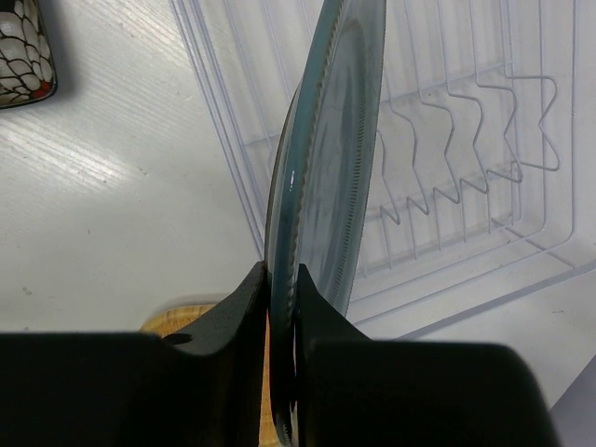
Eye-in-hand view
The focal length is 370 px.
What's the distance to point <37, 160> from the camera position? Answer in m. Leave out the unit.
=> 0.310
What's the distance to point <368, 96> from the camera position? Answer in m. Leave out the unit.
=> 0.215
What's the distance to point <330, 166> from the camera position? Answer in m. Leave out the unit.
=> 0.199
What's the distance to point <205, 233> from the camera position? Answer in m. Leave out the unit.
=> 0.357
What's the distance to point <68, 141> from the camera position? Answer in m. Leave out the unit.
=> 0.311
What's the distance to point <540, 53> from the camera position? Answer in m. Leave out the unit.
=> 0.372
